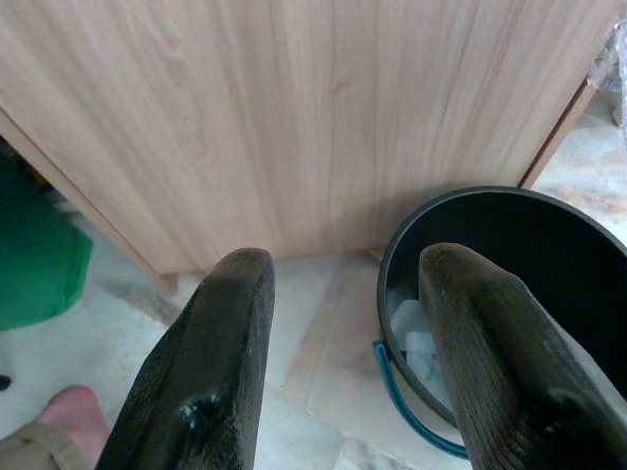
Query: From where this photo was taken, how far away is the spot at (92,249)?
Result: 32.4 in
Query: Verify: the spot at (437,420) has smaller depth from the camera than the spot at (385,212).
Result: yes
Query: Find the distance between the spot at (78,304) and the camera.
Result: 30.5 in
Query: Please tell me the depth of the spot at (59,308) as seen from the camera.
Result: 30.1 in
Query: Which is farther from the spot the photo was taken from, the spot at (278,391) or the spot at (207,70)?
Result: the spot at (278,391)
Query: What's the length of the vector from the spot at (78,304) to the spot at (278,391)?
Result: 15.6 in
